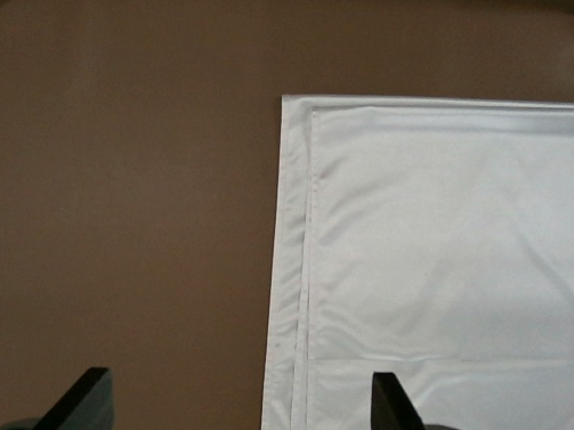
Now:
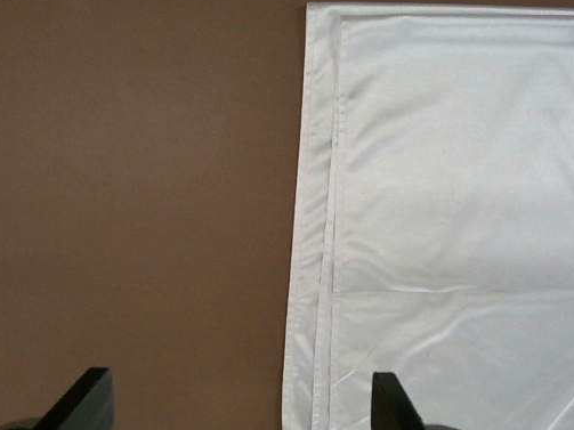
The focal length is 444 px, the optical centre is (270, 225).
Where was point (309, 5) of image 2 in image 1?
[284, 97]
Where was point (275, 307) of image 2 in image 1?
[253, 373]
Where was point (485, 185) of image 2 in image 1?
[450, 258]
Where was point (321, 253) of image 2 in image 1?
[296, 321]
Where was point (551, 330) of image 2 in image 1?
[523, 400]
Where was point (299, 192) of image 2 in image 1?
[275, 263]
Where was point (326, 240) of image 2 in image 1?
[301, 308]
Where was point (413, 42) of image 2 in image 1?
[378, 129]
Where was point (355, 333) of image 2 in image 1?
[330, 400]
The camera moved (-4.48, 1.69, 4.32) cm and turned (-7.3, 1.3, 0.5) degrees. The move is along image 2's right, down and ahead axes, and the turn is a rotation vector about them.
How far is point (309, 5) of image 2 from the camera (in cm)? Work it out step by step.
Match in image 1: (284, 97)
Lens distortion: small
Without the rotation = (284, 97) rotated by (7.3, -1.3, -0.5) degrees = (273, 33)
Disparity in x = 273 − 309 = -36 px
Pixels from centre = 273 − 270 = 3 px
Depth = (focal length × move right − pixels from centre × move ahead) ÷ disparity = (444 × (-4.48) − 3 × 4.32) ÷ (-36) = (-1989.12 − 12.96) ÷ (-36) = -2002.08 ÷ (-36) = 55.6 cm
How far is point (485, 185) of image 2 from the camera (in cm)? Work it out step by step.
Match in image 1: (450, 258)
Lens distortion: small
Without the rotation = (450, 258) rotated by (7.3, -1.3, -0.5) degrees = (438, 200)
Disparity in x = 438 − 485 = -47 px
Pixels from centre = 438 − 270 = 168 px
Depth = (focal length × move right − pixels from centre × move ahead) ÷ disparity = (444 × (-4.48) − 168 × 4.32) ÷ (-47) = (-1989.12 − 725.76) ÷ (-47) = -2714.88 ÷ (-47) = 57.8 cm
